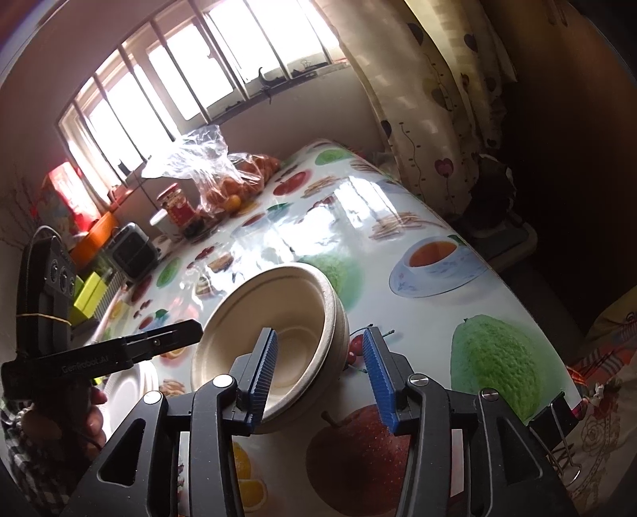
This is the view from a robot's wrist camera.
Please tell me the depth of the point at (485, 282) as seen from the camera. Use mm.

Close to 171 millimeters.

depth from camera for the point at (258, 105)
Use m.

Maybe 0.597 meters.

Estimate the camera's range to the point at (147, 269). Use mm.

Approximately 537 millimeters.

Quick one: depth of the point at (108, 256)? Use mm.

447 millimeters from the camera.

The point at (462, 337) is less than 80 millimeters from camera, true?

Nope.

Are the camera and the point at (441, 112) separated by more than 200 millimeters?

Yep.

